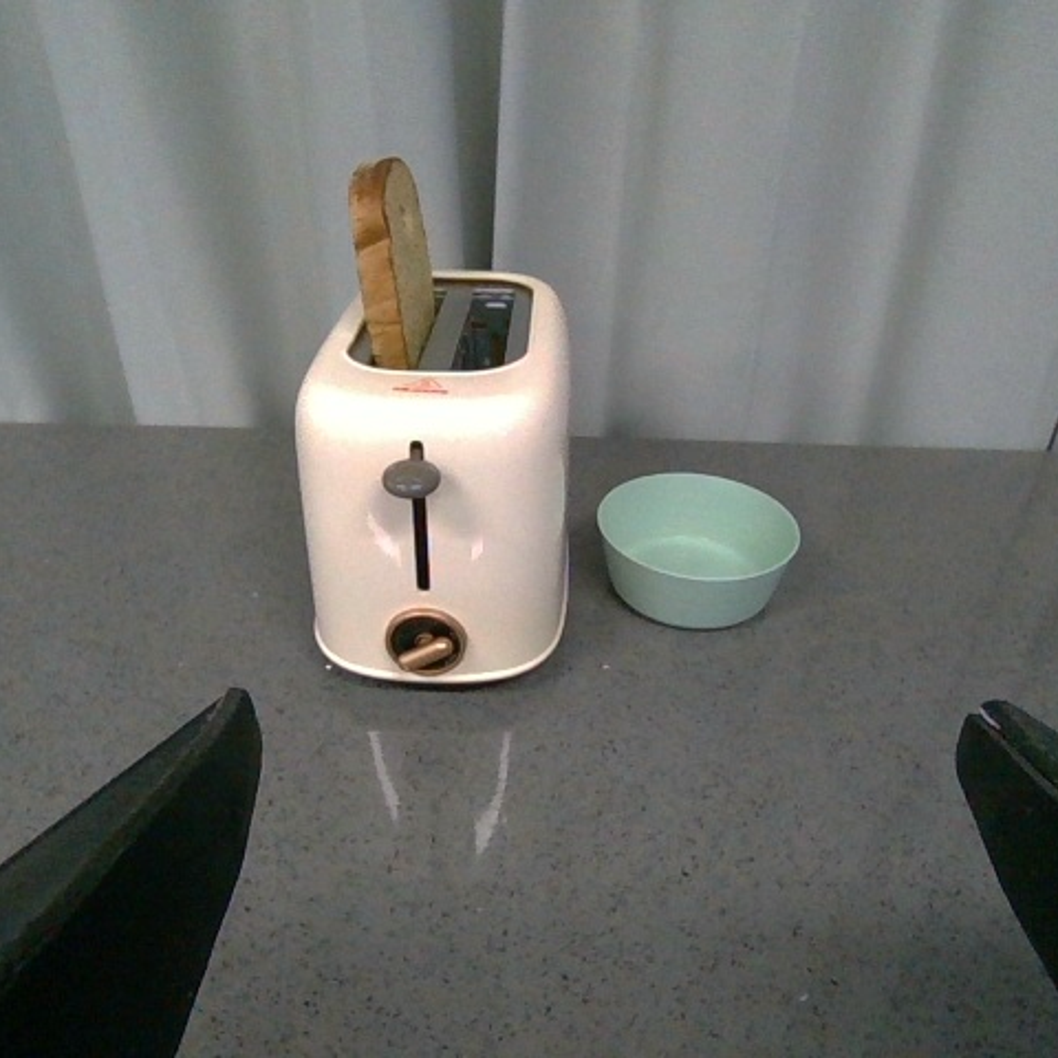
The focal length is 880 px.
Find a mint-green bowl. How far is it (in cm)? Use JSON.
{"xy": [697, 545], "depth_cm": 58.0}
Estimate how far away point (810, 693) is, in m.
0.467
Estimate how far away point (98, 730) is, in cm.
43.2
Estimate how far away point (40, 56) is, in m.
0.585
